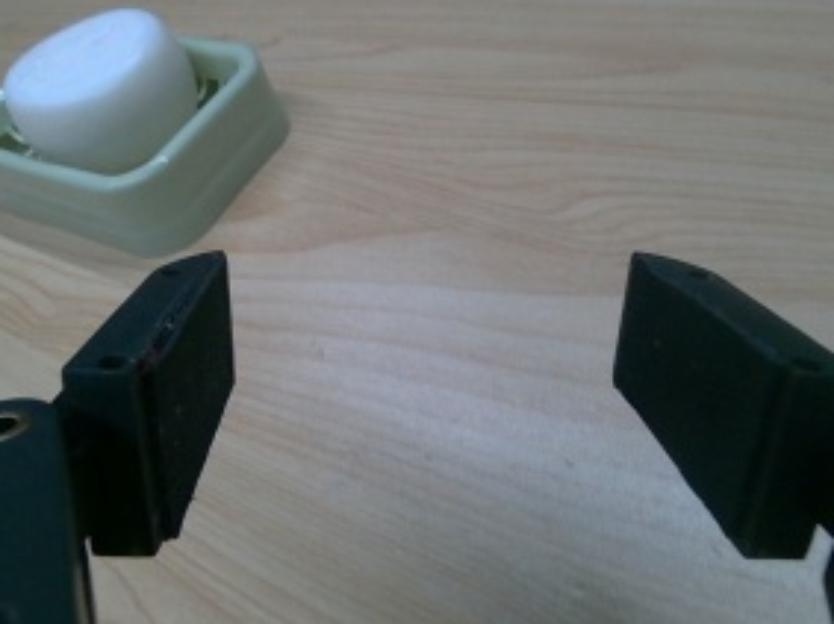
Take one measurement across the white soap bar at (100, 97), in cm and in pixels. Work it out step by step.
Real size ≈ 6.5 cm
Edges: (24, 140), (184, 51)
Size in pixels = √((184 − 24)² + (140 − 51)²) = 183 px
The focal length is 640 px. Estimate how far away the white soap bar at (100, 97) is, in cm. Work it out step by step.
Depth = focal length × real size ÷ size in pixels = 640 × 6.5 ÷ 183 = 22.7 cm
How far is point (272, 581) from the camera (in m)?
0.149
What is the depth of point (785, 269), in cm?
16.9
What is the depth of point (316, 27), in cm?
30.8
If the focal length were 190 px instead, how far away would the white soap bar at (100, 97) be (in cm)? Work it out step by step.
Depth = focal length × real size ÷ size in pixels = 190 × 6.5 ÷ 183 = 6.7 cm
